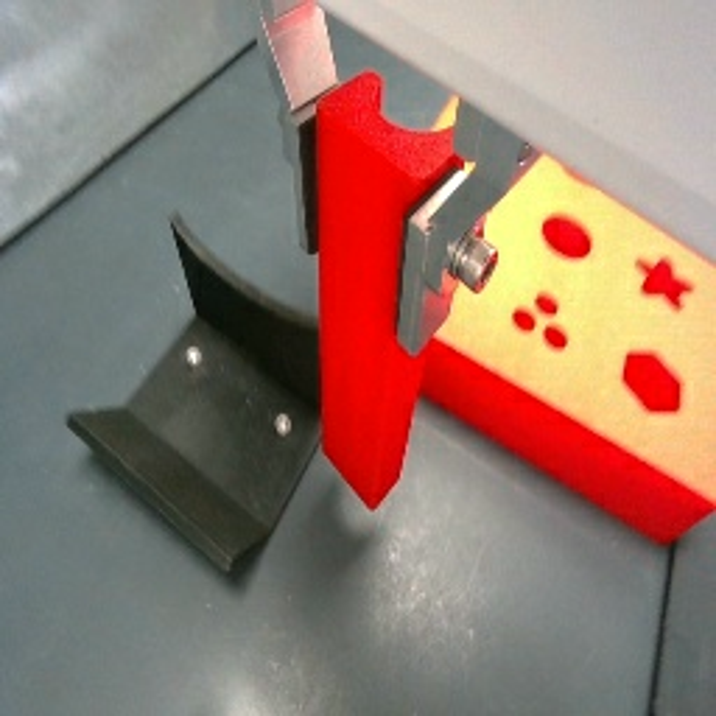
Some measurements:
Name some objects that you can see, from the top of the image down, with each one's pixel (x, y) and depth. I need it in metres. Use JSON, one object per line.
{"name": "red and yellow box", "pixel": [588, 351], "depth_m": 0.263}
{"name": "black metal bracket", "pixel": [222, 434], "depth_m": 0.277}

